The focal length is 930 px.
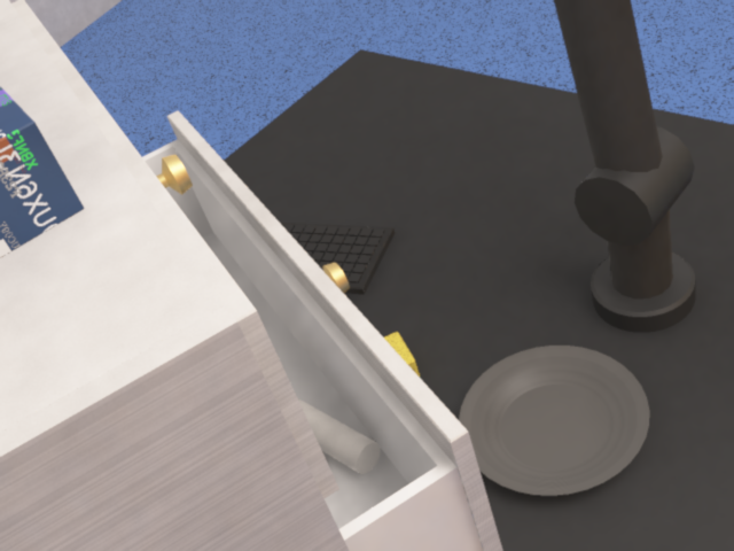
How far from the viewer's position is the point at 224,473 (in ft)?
1.355

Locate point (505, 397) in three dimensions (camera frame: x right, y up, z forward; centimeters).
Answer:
(16.2, -14.3, 109.5)

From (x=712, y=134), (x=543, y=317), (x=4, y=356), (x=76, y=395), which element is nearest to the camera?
(x=76, y=395)

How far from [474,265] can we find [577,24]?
1.471 feet

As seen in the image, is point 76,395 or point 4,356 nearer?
point 76,395

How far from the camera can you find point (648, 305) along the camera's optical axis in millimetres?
1107

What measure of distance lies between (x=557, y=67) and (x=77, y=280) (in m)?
2.622

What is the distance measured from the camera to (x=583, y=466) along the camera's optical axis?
1001 mm

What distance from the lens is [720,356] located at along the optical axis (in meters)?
1.070

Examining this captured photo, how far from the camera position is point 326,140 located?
5.313 feet

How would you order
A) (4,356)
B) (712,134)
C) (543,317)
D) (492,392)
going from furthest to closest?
(712,134), (543,317), (492,392), (4,356)

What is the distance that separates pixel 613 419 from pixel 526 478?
0.398 ft

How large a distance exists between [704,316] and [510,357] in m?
0.237

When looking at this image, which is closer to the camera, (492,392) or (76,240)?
(76,240)

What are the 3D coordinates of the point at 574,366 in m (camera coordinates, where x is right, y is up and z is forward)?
(0.243, -0.107, 1.096)

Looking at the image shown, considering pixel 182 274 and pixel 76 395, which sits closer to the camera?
pixel 76 395

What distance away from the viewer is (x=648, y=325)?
3.642 ft

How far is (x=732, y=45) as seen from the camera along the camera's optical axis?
2713mm

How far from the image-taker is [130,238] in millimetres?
438

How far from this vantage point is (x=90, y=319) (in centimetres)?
40.0

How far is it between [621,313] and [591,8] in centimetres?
38.4

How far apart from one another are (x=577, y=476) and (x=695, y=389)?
7.00 inches

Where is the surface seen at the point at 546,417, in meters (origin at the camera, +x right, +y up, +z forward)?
(0.204, -0.161, 1.064)
